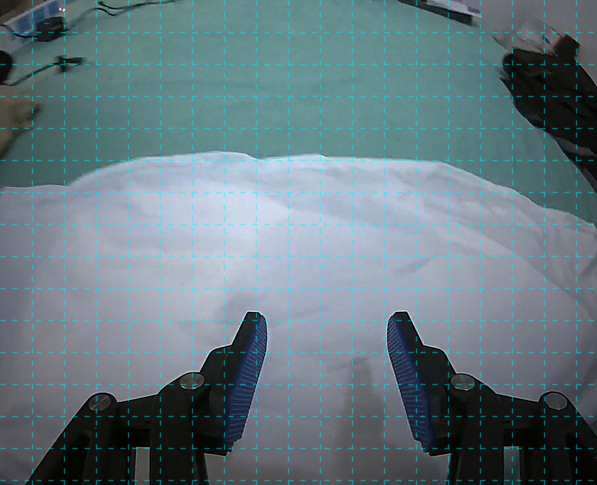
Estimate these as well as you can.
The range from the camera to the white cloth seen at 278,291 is 18.9 centimetres.
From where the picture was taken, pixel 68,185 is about 22.0 centimetres away.
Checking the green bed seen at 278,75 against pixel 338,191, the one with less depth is pixel 338,191.
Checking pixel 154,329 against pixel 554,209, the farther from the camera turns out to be pixel 554,209.
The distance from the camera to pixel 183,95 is 31.3 centimetres.
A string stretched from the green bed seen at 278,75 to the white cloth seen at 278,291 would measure 29.7 centimetres.
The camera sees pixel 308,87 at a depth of 36.0 centimetres.
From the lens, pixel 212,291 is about 18.3 centimetres away.
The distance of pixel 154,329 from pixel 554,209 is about 43.9 centimetres.
